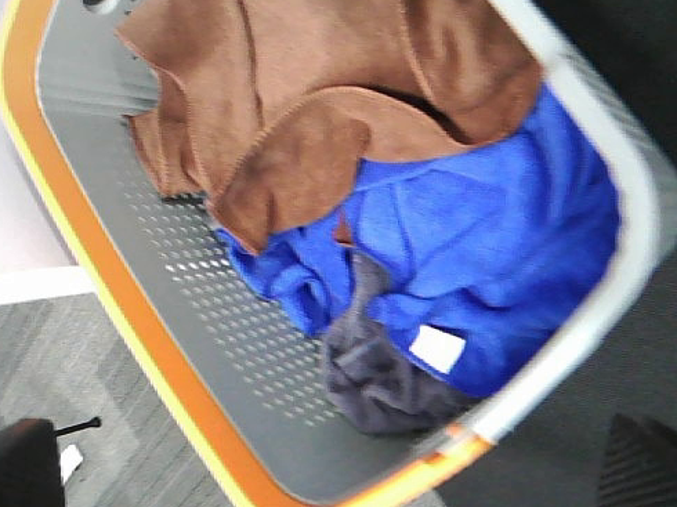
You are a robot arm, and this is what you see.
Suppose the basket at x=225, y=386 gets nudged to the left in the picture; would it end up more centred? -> No.
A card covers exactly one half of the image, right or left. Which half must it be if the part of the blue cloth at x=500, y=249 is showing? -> Left.
